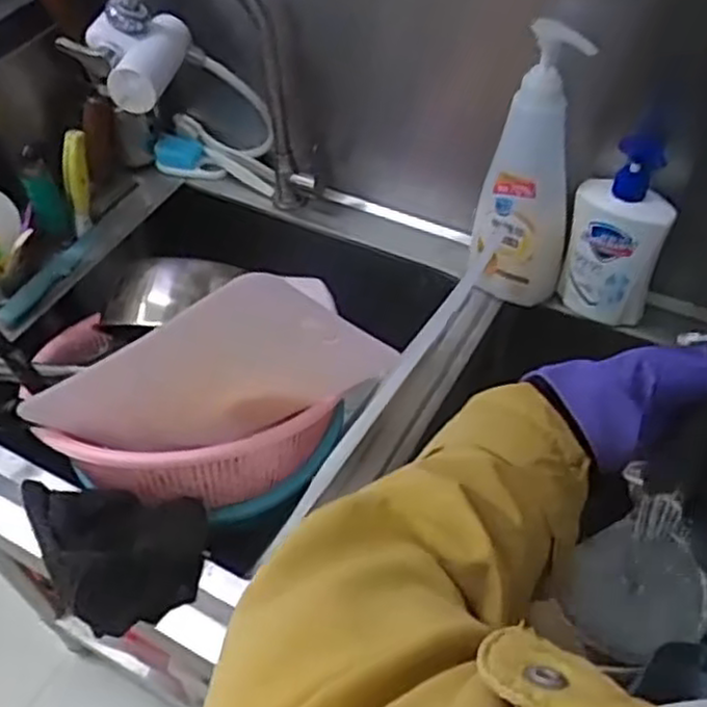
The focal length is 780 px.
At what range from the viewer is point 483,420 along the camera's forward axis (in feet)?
1.38

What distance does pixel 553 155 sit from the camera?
2.397 ft

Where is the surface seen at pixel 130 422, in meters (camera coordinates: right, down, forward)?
(-0.207, 0.064, 0.724)

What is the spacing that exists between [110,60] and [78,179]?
0.18 m

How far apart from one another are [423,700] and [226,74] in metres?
0.84

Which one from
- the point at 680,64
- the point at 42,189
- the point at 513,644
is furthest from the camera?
the point at 42,189

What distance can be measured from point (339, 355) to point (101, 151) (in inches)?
23.00

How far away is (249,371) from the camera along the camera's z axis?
0.68 m

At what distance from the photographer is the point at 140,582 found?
617 millimetres

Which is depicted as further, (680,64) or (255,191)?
(255,191)

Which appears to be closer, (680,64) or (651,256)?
(680,64)

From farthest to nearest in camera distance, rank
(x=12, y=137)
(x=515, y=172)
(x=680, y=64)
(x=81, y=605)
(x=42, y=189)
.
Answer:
1. (x=12, y=137)
2. (x=42, y=189)
3. (x=515, y=172)
4. (x=680, y=64)
5. (x=81, y=605)

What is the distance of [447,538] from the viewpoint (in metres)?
0.32

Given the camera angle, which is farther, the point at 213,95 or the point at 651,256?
the point at 213,95

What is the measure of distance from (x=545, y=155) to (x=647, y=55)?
119 millimetres

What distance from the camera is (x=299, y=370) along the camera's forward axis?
698 millimetres

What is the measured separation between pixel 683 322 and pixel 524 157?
263 mm

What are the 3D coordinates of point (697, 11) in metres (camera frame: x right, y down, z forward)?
(0.286, -0.284, 0.647)

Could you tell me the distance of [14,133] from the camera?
0.98m

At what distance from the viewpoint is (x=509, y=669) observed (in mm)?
164

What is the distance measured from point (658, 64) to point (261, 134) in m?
0.52

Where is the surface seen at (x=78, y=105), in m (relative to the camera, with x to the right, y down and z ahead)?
(-0.362, -0.326, 1.028)

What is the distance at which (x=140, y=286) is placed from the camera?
850 millimetres
